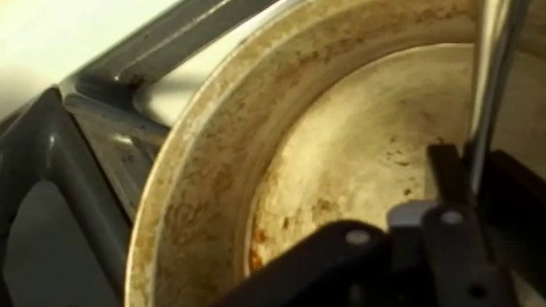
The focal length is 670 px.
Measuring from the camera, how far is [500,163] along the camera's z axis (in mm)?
151

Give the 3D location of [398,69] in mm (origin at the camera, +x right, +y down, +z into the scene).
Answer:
(37, -25, 194)

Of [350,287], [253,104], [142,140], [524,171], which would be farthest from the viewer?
[142,140]

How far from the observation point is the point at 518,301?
0.09 metres

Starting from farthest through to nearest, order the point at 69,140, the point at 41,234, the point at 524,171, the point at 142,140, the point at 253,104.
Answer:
the point at 41,234, the point at 69,140, the point at 142,140, the point at 253,104, the point at 524,171

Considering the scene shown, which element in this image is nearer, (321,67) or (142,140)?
(321,67)

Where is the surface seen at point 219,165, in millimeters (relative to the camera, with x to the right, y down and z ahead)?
(-14, 3, 185)

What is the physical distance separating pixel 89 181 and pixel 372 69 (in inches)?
5.15

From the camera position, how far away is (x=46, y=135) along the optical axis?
0.28 meters

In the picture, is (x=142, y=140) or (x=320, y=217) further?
(x=142, y=140)

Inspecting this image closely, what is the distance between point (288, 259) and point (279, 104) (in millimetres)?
82

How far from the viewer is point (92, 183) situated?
0.27 meters

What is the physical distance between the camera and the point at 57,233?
309 mm

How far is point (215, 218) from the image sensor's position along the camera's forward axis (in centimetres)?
19.0

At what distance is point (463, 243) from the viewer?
114mm

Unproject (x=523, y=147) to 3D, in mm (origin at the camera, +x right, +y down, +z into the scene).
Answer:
(72, -2, 186)

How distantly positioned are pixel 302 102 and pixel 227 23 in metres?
0.08

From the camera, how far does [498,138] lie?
0.614 feet

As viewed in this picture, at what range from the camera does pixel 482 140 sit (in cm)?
14.3

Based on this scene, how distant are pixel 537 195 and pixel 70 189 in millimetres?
195

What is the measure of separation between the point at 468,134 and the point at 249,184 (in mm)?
75

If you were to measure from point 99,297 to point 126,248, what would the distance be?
5.8 centimetres

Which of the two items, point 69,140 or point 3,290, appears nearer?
point 3,290
